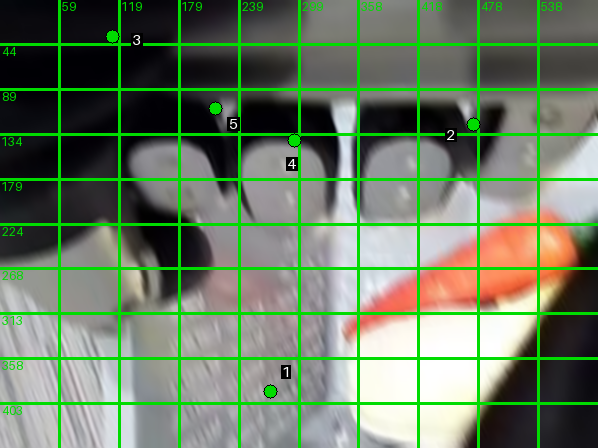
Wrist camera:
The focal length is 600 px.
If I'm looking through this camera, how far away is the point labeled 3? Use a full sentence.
The estimated depth of the point labeled 3 from the camera is 6.2 cm.
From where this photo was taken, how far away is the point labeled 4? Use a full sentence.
From where the picture was taken, the point labeled 4 is about 8.5 cm away.
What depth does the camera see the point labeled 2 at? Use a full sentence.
The distance from the camera to the point labeled 2 is 9.5 cm.
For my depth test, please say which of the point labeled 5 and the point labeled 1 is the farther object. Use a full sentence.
Of the two, the point labeled 5 and the point labeled 1, the farther is the point labeled 1.
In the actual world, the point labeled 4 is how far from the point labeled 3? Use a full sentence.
A string stretched from the point labeled 4 to the point labeled 3 would measure 3.0 cm.
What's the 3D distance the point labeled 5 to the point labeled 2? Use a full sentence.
Measured in 3D, the distance from the point labeled 5 to the point labeled 2 is 4.0 cm.
